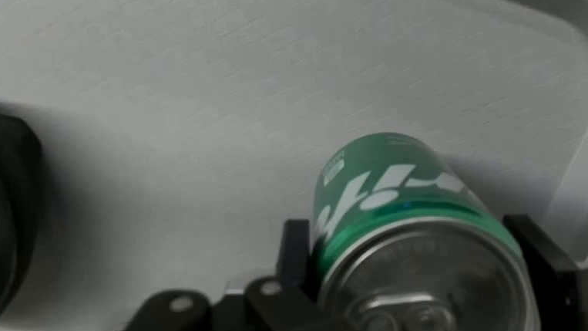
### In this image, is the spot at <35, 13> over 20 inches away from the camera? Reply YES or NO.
NO

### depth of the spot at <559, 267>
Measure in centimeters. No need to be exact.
13 centimeters or so.

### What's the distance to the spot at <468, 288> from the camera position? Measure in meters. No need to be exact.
About 0.14 meters.

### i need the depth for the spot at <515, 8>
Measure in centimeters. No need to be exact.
It's 25 centimeters away.

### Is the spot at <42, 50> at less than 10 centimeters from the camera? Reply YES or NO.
NO

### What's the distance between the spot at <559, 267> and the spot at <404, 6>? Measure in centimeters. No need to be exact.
It's about 15 centimeters.

